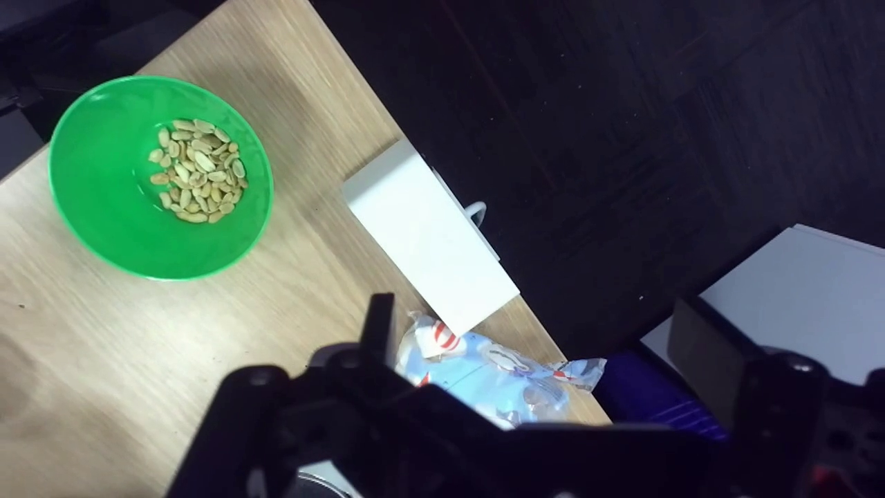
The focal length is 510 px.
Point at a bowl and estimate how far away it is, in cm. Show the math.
Position in the image: (164, 247)
Edges: (152, 278), (168, 77)
Size in pixels = √((168 − 152)² + (278 − 77)²) = 202 px
Physical size ≈ 15.5 cm
Distance from the camera = focal length × physical size ÷ size in pixels = 510 × 15.5 ÷ 202 = 39.1 cm
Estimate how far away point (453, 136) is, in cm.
124.4
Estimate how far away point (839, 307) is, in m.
1.163
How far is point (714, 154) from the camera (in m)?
1.388
